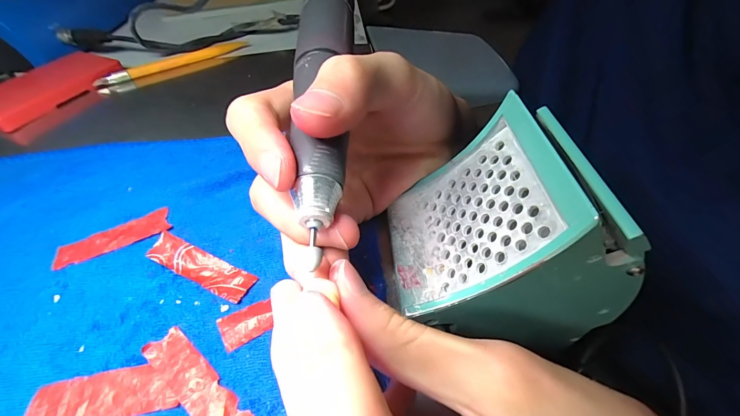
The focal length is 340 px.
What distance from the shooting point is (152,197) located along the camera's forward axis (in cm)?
20.3

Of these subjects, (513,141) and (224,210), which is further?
(224,210)

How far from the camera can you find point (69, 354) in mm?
149

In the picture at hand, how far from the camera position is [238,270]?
6.84 inches

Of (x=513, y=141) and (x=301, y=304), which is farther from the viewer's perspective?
(x=513, y=141)

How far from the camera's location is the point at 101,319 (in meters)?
0.160

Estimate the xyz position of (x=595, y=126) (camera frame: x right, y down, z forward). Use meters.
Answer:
(0.152, -0.055, 0.227)

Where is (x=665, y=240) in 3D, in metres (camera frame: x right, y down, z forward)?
(0.154, 0.017, 0.176)

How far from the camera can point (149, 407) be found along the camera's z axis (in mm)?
134

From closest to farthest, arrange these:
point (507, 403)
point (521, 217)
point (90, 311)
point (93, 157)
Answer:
point (507, 403) → point (521, 217) → point (90, 311) → point (93, 157)

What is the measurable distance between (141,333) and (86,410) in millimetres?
32

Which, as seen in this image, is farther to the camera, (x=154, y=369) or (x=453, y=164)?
(x=453, y=164)

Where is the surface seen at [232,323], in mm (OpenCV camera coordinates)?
(-64, 53, 155)

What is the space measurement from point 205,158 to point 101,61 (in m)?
0.195

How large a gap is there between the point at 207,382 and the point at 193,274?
0.054 m

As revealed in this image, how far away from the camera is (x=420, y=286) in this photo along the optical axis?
160mm

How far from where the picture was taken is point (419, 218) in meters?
0.187

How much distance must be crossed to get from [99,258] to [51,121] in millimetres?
189

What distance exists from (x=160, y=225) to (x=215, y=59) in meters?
0.220

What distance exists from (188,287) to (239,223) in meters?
0.044

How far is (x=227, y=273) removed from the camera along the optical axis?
0.172 metres

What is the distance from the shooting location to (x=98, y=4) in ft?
1.238

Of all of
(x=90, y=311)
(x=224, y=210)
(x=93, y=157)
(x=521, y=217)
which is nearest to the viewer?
(x=521, y=217)
